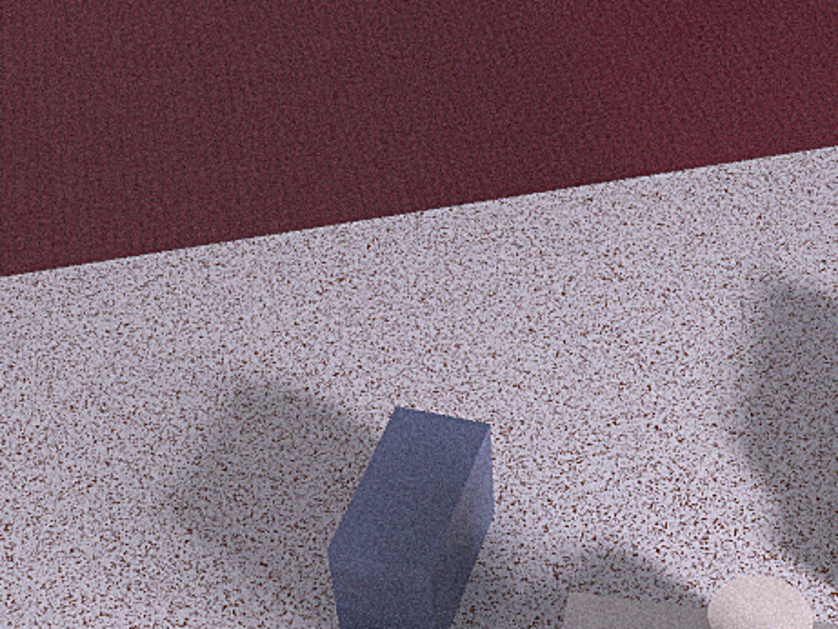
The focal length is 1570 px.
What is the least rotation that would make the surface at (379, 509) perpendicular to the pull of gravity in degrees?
0
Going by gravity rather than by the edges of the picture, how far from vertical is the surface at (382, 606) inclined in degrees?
0
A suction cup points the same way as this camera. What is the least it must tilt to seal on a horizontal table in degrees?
49
